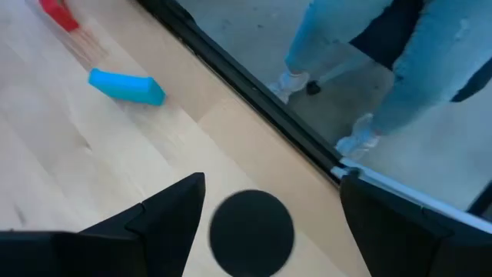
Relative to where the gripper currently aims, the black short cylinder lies 0.8 centimeters to the left and 3.4 centimeters down.
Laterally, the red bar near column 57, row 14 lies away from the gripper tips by 21.9 centimeters to the left.
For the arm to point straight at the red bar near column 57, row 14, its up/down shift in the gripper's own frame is 9.4 centimeters up.
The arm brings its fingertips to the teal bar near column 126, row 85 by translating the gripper 12.3 centimeters to the left, 2.6 centimeters up and 13.5 centimeters forward.
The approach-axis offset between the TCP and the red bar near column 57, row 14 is 20.2 centimeters.
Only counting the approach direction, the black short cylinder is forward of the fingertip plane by 0.9 centimeters.
